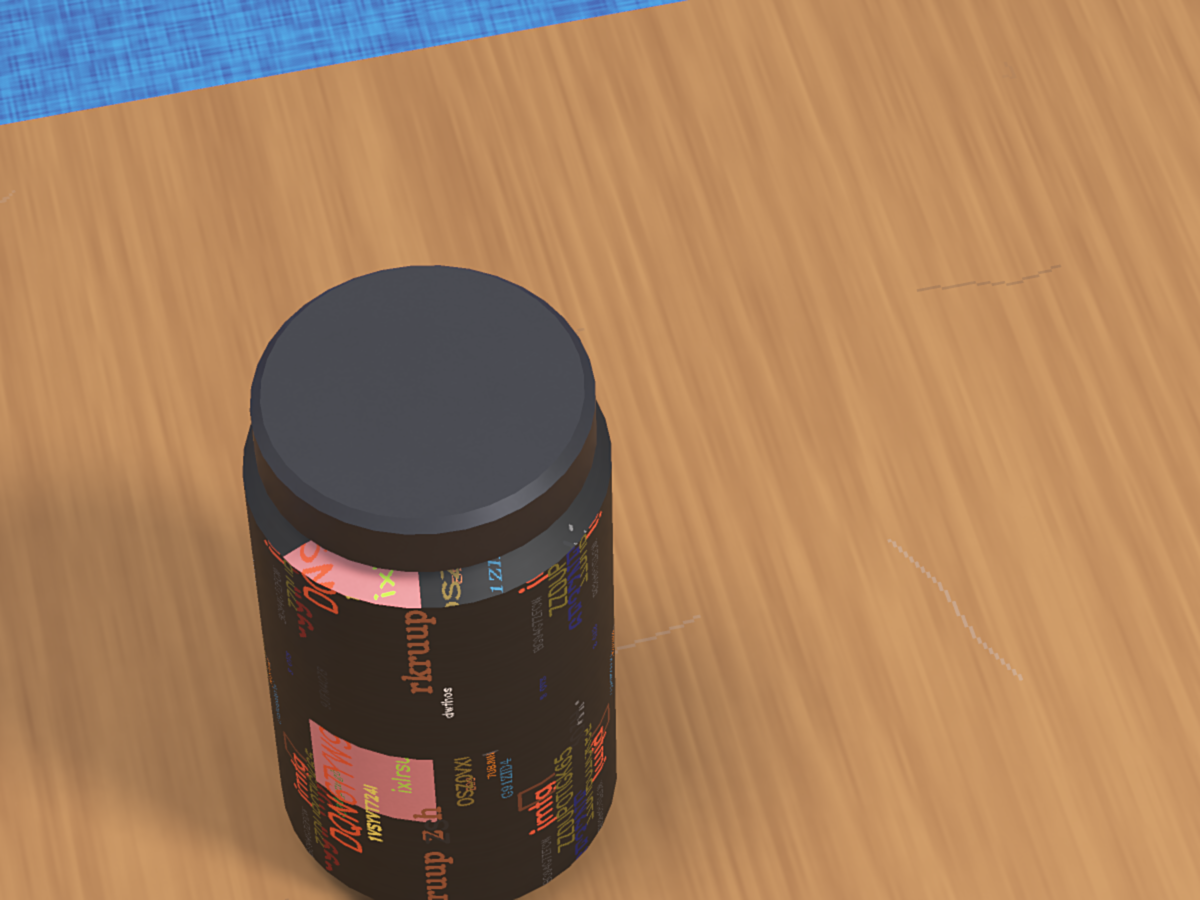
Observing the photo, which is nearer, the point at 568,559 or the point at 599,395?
the point at 568,559

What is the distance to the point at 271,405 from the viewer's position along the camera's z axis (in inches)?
30.31

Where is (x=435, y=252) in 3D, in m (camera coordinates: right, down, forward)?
(-0.036, -0.044, 0.959)

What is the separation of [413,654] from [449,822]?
2.16 inches

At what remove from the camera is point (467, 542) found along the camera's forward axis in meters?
0.76

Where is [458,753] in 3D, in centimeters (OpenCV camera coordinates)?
(-2.6, 5.6, 80.3)

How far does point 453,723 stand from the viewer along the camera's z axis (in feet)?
2.61

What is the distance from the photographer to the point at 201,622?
0.90m

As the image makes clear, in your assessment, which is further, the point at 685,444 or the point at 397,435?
the point at 685,444

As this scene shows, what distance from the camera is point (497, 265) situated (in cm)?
95.6

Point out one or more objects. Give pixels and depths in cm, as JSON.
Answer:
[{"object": "jar", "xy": [435, 583], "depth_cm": 76.6}]

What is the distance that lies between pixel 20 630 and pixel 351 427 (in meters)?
0.16

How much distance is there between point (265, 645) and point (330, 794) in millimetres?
33

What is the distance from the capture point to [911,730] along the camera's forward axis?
0.88m

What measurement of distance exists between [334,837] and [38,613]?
9.8 cm

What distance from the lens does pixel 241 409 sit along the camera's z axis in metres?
0.93

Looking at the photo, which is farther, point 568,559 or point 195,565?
point 195,565

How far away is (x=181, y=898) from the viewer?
855 mm
